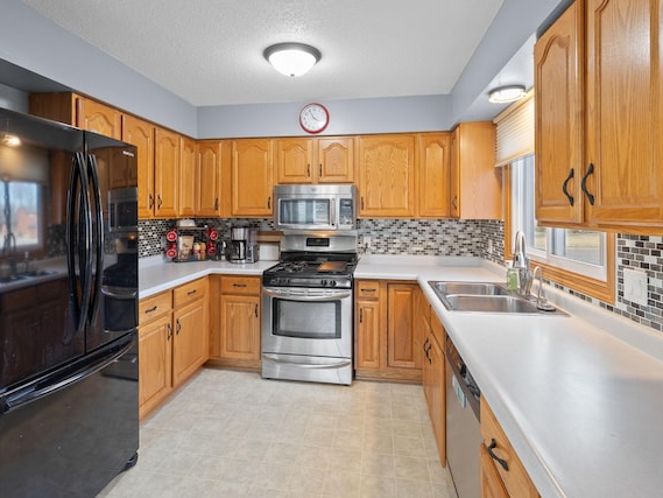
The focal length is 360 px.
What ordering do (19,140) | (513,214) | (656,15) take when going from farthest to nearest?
(513,214) > (19,140) > (656,15)

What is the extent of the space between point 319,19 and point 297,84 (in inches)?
37.3

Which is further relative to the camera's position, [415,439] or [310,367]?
[310,367]

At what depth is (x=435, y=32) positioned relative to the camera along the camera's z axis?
6.56 feet

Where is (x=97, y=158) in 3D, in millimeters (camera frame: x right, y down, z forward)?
(-1055, -410, 1673)

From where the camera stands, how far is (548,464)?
0.63 m

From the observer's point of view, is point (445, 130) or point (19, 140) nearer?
point (19, 140)

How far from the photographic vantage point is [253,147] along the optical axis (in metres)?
3.34

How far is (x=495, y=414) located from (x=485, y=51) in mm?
1901

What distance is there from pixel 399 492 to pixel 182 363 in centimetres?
177

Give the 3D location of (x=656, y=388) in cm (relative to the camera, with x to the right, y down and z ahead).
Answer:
(82, 35, 90)

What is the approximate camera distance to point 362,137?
3.14 meters

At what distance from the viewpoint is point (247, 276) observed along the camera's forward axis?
3.06 m

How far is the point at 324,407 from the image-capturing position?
2532mm

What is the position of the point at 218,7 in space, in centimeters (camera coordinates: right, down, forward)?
(-55, -118, 179)

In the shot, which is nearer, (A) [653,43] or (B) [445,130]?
(A) [653,43]

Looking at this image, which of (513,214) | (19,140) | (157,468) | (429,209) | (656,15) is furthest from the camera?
(429,209)

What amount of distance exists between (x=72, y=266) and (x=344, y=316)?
1809mm

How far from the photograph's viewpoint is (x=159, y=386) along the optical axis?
2.46 metres

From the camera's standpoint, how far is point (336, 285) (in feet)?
9.23

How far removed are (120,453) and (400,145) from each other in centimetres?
280

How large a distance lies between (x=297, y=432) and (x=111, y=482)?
38.4 inches

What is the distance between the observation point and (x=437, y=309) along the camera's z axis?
5.65 feet
